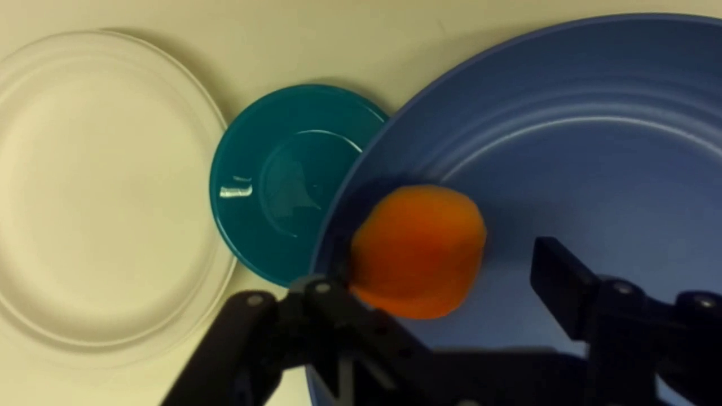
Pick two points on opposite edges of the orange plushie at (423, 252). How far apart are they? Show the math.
Actual span ~ 5.0 cm
Endpoints: (353, 235), (480, 266)
Apparent span = sqrt((480 - 353)**2 + (266 - 235)**2) = 131 px
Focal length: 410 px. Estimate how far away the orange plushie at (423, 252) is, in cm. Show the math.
Distance from the camera = focal length * actual span / apparent span = 410 * 5.0 / 131 = 15.6 cm
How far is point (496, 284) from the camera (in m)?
0.197
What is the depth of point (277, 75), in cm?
21.5
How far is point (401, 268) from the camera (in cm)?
15.1
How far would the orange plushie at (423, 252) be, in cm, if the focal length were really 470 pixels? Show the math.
Distance from the camera = focal length * actual span / apparent span = 470 * 5.0 / 131 = 17.9 cm
